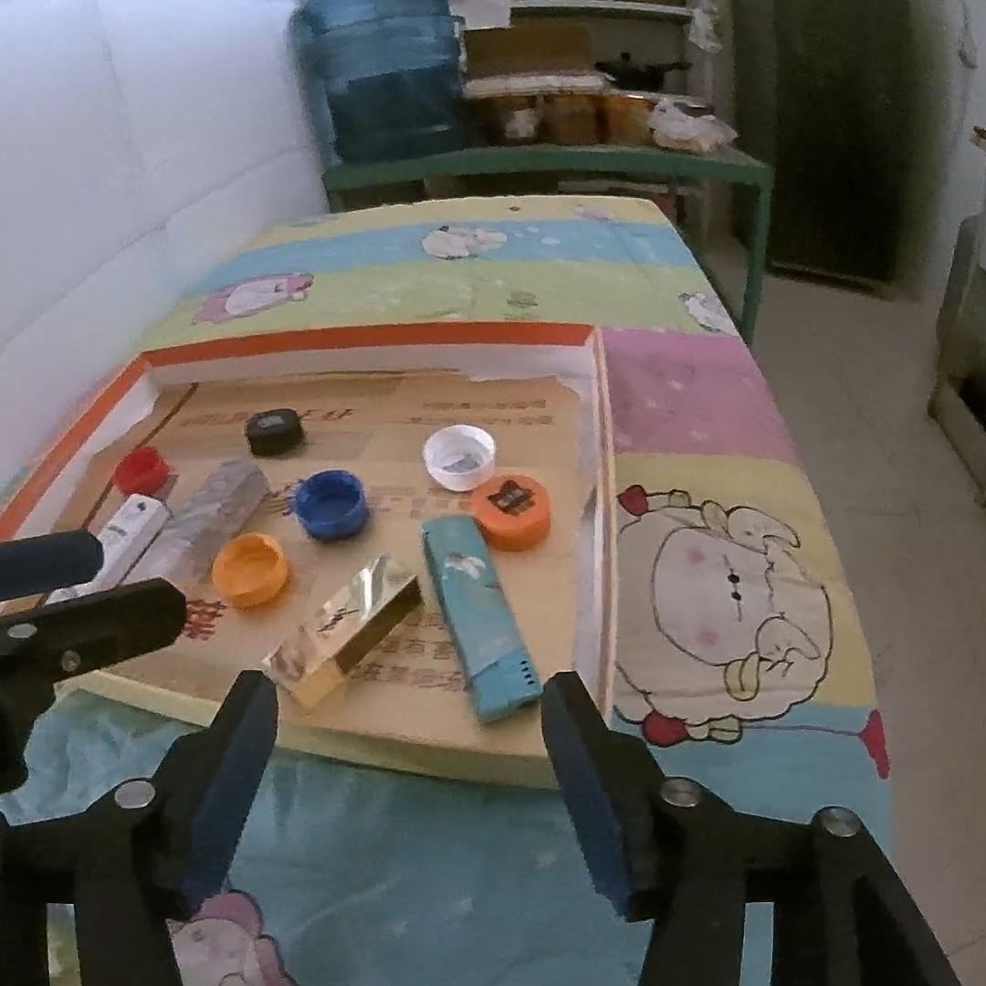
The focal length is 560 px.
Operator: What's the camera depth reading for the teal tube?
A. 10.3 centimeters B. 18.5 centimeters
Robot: B
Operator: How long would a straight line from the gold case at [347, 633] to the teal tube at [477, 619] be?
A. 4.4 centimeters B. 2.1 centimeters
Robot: A
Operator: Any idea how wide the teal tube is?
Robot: 2.2 centimeters
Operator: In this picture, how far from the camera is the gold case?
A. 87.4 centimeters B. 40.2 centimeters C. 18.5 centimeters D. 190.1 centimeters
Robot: C
